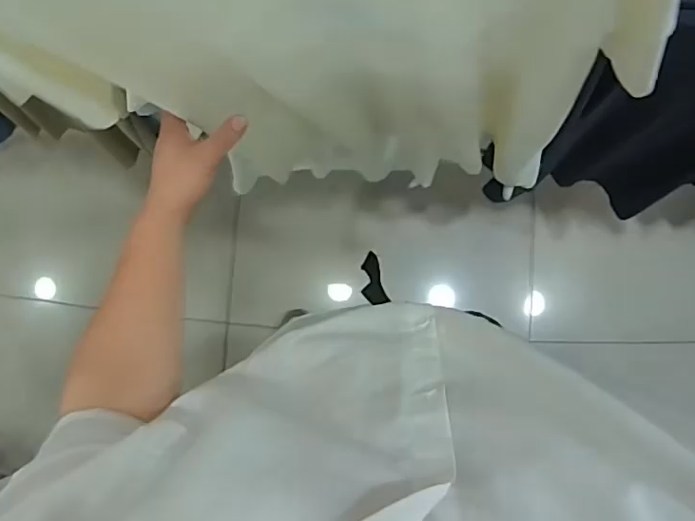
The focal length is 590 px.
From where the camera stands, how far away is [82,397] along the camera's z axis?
43.6 cm

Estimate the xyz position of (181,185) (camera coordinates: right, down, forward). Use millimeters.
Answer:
(-148, -66, 505)

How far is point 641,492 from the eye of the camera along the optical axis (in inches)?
8.96

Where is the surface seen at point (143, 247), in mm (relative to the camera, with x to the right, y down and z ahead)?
(-180, -10, 495)

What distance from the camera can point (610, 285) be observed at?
4.919 feet

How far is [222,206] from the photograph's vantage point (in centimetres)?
139.4

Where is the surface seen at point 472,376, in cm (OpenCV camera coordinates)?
(8.5, 7.9, 38.8)

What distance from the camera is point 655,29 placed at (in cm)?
31.1

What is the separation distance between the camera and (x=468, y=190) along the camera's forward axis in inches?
53.56

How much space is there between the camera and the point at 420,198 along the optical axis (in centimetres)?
144.8

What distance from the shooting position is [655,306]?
1.49 metres

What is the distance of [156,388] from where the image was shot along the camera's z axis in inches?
18.04
